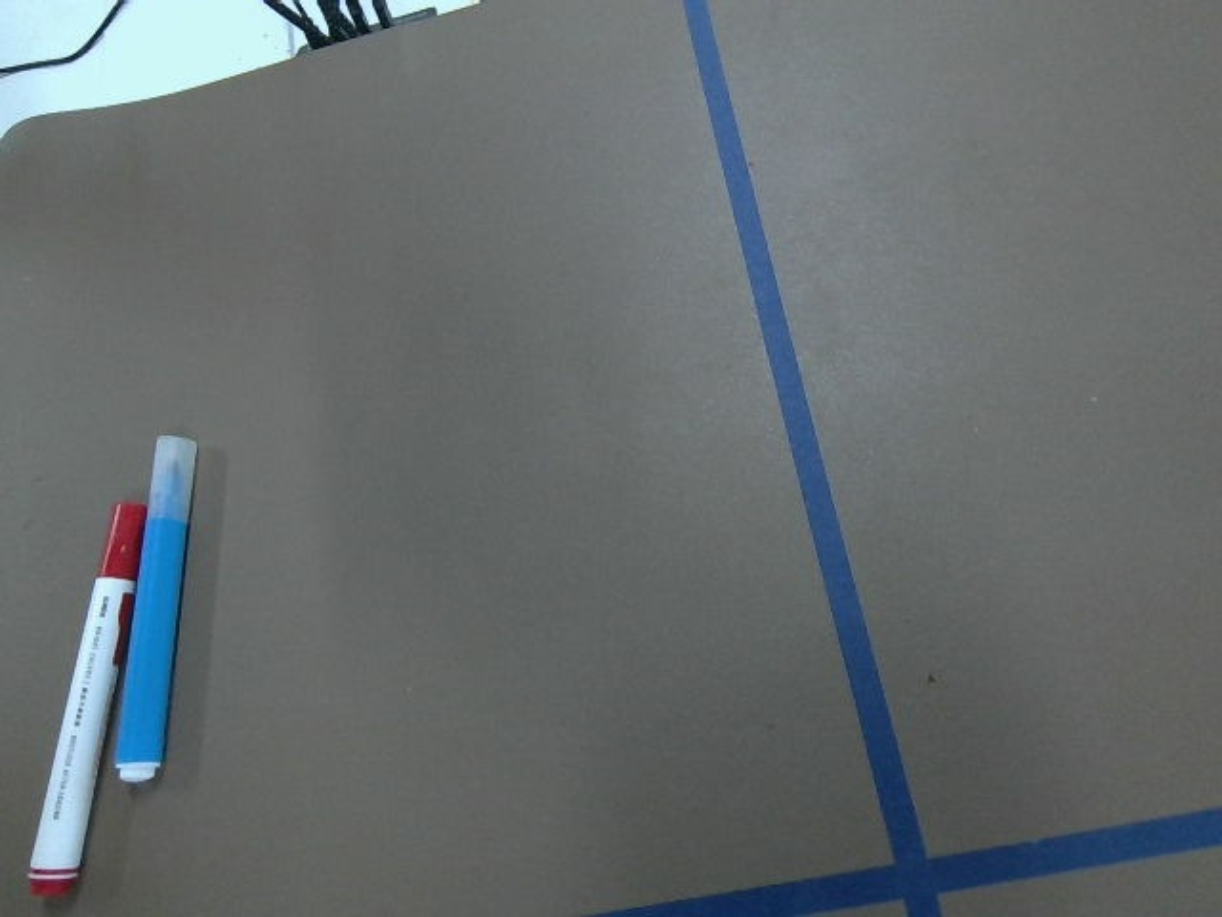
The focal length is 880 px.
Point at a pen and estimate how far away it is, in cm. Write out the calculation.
Location: (155, 631)
Endpoints: (137, 783), (173, 439)
Size in pixels = √((173 - 137)² + (783 - 439)²) = 346 px
Physical size ≈ 13.3 cm
Depth = focal length × physical size / size in pixels = 880 × 13.3 / 346 = 33.8 cm
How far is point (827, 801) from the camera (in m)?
0.285
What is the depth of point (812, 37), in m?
0.384
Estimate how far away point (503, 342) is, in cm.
36.3
